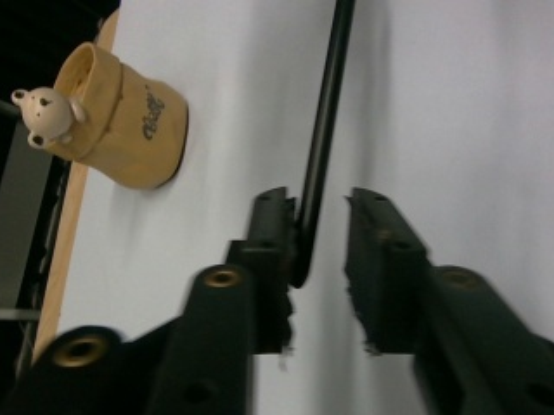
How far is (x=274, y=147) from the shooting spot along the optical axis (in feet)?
0.734

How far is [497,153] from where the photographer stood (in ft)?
0.474

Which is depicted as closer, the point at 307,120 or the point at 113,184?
the point at 307,120

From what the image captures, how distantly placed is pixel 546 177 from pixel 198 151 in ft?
0.691

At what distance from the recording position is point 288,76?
22.9cm

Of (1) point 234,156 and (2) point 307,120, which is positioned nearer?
(2) point 307,120

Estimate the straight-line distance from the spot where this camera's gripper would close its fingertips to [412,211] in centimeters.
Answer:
6.8

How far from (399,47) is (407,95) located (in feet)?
0.092

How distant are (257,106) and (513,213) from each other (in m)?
0.160

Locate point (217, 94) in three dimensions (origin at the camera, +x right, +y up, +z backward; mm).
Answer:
(-43, 82, -272)

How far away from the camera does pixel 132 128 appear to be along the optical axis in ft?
0.818

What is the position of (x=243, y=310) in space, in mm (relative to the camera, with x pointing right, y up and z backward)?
(-6, -18, -67)

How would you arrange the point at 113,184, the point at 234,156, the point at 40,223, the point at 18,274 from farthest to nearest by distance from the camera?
the point at 40,223, the point at 18,274, the point at 113,184, the point at 234,156

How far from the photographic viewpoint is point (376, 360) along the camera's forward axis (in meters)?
0.158

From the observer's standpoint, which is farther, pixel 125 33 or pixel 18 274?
pixel 18 274

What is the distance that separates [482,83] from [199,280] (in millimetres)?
144

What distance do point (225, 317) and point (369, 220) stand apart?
0.136ft

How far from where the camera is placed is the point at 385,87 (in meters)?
0.184

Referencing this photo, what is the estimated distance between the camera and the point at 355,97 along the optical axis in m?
0.194

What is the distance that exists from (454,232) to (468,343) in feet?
0.339

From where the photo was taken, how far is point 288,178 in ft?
0.693

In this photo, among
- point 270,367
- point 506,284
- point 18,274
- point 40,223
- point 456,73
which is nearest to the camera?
point 506,284

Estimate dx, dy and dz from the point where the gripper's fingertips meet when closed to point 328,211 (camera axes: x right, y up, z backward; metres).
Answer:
(0.014, 0.005, -0.076)

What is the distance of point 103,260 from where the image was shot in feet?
1.079

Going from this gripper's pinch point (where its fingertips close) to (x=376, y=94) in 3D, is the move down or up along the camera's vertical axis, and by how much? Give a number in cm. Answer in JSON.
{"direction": "up", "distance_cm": 6.4}

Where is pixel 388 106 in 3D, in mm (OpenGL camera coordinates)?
(54, 49, -180)

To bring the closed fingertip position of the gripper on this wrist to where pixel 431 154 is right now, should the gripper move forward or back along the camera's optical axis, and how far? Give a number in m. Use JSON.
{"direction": "forward", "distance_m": 0.048}
